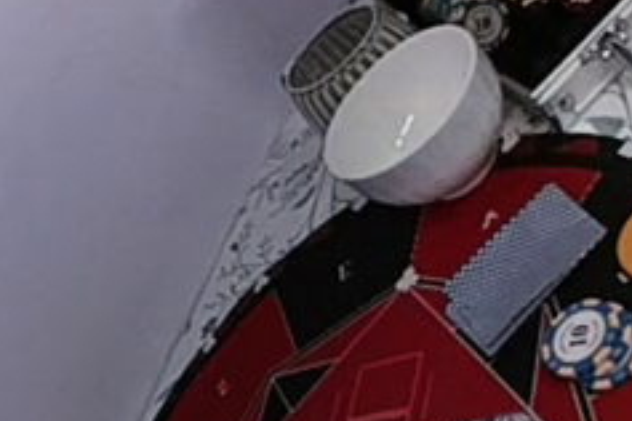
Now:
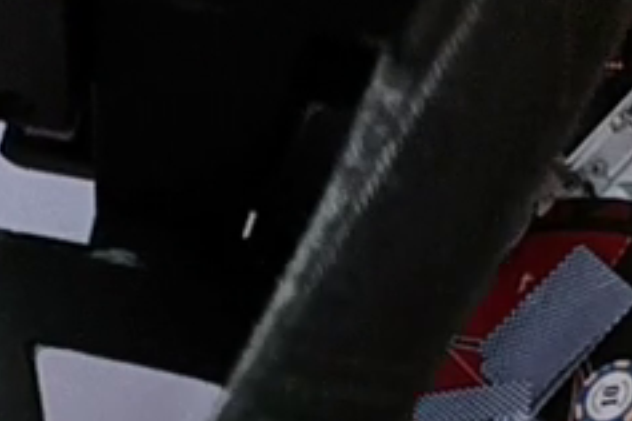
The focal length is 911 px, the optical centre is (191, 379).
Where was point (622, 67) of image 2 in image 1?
[590, 1]
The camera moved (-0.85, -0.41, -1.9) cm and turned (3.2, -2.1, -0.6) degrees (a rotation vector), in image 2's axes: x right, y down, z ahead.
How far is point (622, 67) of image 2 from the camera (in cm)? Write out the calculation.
Match in image 1: (590, 1)
Lens distortion: too large to triangulate
Depth ≈ 52.0 cm
